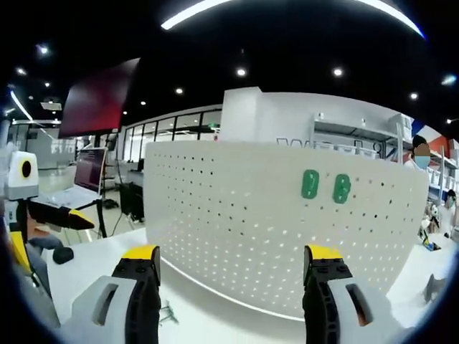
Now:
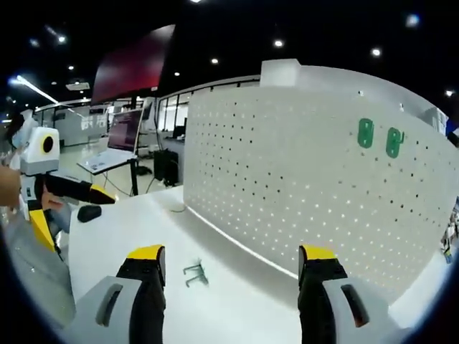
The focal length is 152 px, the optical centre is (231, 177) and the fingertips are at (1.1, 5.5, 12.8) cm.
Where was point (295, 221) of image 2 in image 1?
[261, 259]
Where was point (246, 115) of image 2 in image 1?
[205, 161]
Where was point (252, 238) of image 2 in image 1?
[222, 277]
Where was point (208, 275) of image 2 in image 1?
[177, 314]
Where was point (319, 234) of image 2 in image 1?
[289, 269]
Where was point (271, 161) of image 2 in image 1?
[231, 206]
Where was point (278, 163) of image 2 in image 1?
[238, 207]
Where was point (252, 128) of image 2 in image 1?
[211, 173]
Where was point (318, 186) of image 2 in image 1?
[278, 229]
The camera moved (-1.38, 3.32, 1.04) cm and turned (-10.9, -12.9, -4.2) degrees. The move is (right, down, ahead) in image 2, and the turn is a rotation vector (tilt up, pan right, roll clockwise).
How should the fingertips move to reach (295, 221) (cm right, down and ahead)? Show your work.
In image 1: (261, 259)
Lens distortion: too large to triangulate
Estimated depth ~ 25.4 cm
Right of the camera ~ 11.6 cm
Down from the camera ~ 8.0 cm
From the fingertips = (right, down, depth) - fingertips = (11.6, 8.0, 25.4) - (1.1, 5.5, 12.8) = (10.5, 2.5, 12.6) cm
Would closing now pinch that exact spot? no
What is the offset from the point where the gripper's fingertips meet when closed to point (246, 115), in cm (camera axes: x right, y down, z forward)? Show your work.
In image 1: (205, 161)
Lens distortion: too large to triangulate
Estimated depth ~ 28.8 cm
Right of the camera ~ 3.0 cm
Down from the camera ~ -12.5 cm
From the fingertips = (right, down, depth) - fingertips = (3.0, -12.5, 28.8) - (1.1, 5.5, 12.8) = (1.9, -18.0, 16.0) cm
Would closing now pinch that exact spot? no
